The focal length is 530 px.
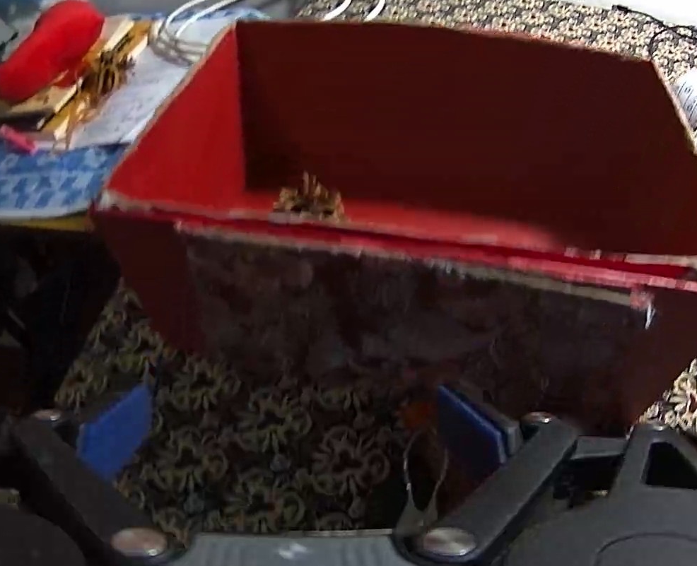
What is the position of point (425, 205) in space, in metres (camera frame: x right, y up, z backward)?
(0.055, 0.054, -0.368)

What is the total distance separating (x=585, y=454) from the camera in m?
0.085

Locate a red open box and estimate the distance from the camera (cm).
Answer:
(420,130), 34.2 cm

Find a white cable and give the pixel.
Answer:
[271,2]

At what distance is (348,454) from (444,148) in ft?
0.684

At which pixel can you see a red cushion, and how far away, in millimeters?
(49, 46), 469 millimeters

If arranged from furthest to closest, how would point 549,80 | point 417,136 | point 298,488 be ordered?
point 417,136
point 549,80
point 298,488

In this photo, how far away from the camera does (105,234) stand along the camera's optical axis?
0.222m

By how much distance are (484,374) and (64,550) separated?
210 mm

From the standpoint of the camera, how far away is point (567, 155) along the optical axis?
0.331 meters

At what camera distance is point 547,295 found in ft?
0.609

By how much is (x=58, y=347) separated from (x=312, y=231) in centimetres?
82.7

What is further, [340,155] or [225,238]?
[340,155]

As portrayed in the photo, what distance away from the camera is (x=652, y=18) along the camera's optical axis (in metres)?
0.549

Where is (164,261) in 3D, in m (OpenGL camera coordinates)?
(-0.082, 0.010, -0.226)

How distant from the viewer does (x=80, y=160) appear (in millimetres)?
452

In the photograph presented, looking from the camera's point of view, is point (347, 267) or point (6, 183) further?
point (6, 183)

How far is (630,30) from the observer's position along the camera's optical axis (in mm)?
533

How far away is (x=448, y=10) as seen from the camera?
56.5cm

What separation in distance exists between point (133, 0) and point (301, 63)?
57.7cm
